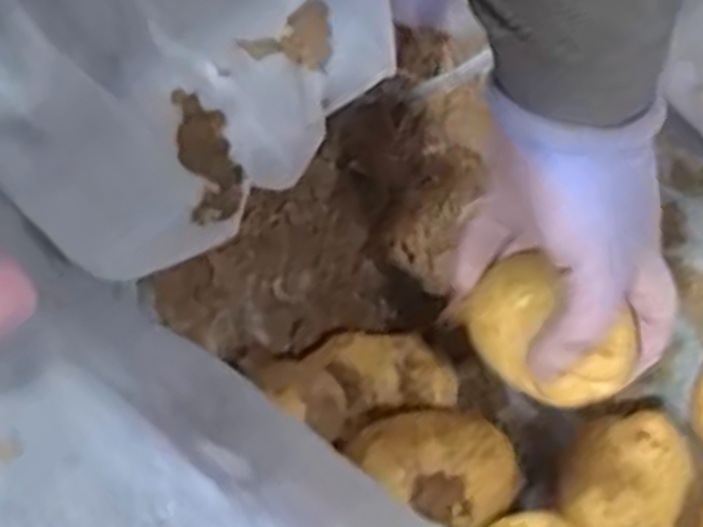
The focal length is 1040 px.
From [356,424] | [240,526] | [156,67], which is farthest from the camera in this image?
[356,424]

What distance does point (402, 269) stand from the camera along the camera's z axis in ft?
1.89

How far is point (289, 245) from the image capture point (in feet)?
1.93

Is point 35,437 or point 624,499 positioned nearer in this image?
point 35,437

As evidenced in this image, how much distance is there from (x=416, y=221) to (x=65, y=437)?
31.0 centimetres

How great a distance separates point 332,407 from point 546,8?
0.23 m

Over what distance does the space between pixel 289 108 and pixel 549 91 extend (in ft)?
0.52

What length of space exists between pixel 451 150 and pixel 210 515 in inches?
13.35

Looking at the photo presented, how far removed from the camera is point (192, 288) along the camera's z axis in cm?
57.7

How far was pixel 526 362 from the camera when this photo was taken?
1.441 feet

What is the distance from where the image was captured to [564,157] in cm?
40.6

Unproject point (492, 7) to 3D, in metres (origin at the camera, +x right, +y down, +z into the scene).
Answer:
(0.052, -0.095, 0.378)

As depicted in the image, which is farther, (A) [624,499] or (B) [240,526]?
(A) [624,499]

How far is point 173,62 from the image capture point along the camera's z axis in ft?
1.55

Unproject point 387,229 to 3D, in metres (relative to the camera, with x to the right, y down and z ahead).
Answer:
(0.021, -0.019, 0.581)

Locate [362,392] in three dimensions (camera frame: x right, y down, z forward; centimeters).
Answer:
(0.6, 6.5, 53.3)

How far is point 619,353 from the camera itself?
0.44 metres

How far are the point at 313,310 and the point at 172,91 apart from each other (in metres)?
0.16

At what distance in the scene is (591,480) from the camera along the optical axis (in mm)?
505

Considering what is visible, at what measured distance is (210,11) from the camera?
47.6 cm

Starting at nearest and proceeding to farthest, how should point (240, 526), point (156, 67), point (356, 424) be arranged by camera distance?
1. point (240, 526)
2. point (156, 67)
3. point (356, 424)

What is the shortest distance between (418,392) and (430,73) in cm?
19.3
